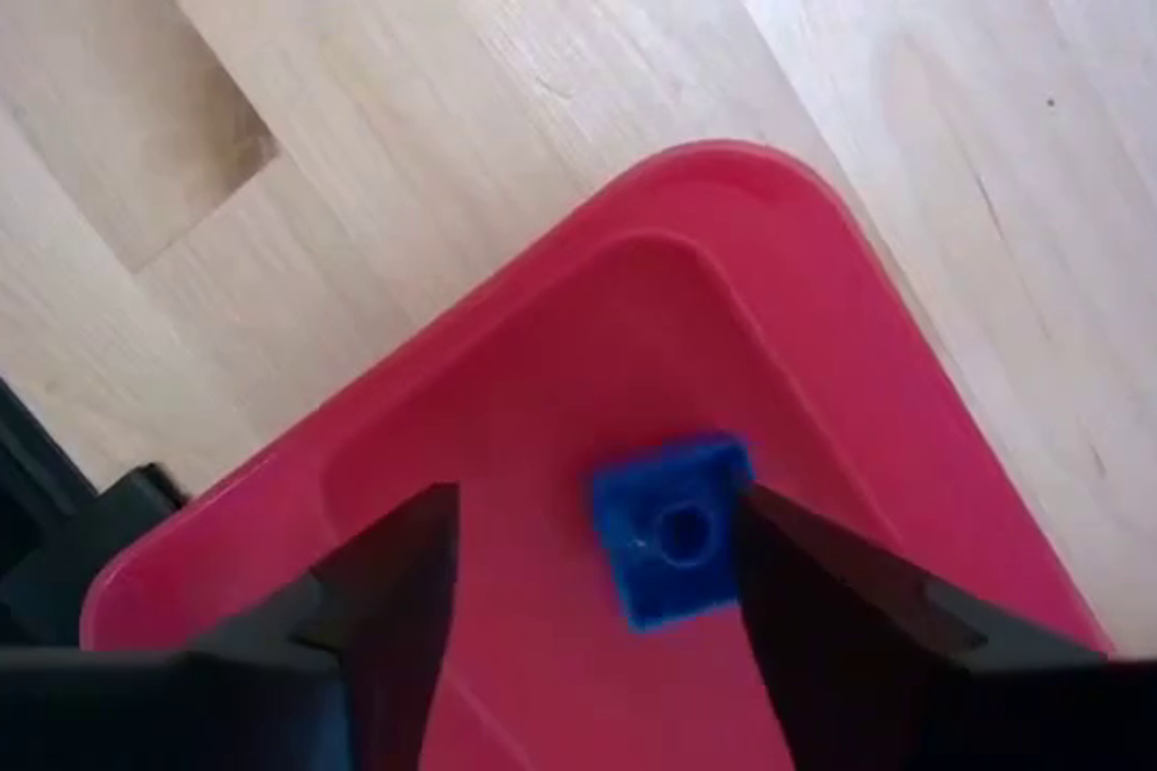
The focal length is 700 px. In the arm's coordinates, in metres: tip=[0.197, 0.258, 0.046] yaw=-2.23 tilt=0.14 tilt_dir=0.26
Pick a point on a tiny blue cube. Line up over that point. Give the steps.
Tiny blue cube: at (673, 527)
Where the gripper would land: (601, 411)
Offset right in the picture ≈ 0.015 m
Offset up in the picture ≈ -0.018 m
Picture right, in the arm's axes = (cos(yaw), sin(yaw)) = (cos(-2.23), sin(-2.23)) = (-0.612, -0.790)
Picture up, in the arm's axes = (-sin(yaw), cos(yaw)) = (0.790, -0.612)
Move = offset right × picture right + offset up × picture up = 0.015 × (-0.612, -0.790) + (-0.018) × (0.790, -0.612) = (-0.023, -0.001) m
New position = tip + move = (0.197, 0.258) + (-0.023, -0.001) = (0.174, 0.257) m
Length of the move = √((-0.023)² + (-0.001)²) = 0.023 m
Lined up before the move (within 0.02 m)? 0.023 ≥ 0.02, so no
